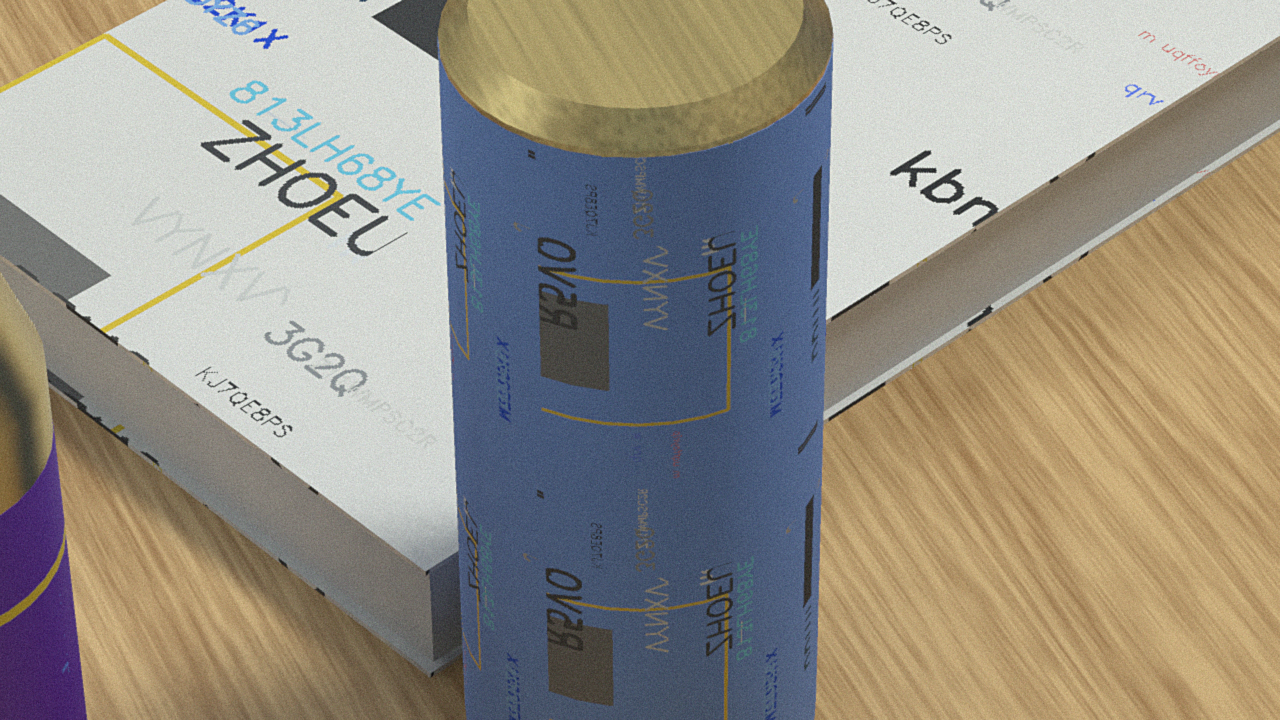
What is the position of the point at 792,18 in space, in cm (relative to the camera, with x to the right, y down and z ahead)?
(2.0, -4.5, 62.2)

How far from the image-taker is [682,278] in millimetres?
621

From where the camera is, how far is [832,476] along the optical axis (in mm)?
754

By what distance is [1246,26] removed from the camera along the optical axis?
0.81 m

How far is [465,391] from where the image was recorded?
65.4cm

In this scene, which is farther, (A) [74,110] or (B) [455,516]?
(A) [74,110]

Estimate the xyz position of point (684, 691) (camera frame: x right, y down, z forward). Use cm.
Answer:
(0.6, 4.8, 67.1)

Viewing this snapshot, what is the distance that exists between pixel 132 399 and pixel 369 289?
1.66 inches

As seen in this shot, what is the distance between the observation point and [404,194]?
77.4 centimetres

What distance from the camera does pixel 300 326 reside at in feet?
2.45

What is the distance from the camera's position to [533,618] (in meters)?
0.67

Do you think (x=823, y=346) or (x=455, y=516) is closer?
(x=823, y=346)

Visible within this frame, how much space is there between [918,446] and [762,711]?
3.53 inches

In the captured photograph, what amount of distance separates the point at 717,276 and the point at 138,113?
195 millimetres

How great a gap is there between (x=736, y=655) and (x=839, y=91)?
0.15 meters

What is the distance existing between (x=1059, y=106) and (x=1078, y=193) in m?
0.02

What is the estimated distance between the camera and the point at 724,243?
620mm

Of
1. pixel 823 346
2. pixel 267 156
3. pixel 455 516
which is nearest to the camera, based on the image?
pixel 823 346

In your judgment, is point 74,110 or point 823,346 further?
point 74,110

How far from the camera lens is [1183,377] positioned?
30.39 inches

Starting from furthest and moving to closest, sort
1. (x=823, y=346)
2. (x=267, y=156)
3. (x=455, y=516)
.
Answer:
(x=267, y=156) > (x=455, y=516) > (x=823, y=346)

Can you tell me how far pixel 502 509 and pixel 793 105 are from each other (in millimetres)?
80

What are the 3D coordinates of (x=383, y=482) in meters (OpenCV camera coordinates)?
(-0.039, 0.019, 0.719)
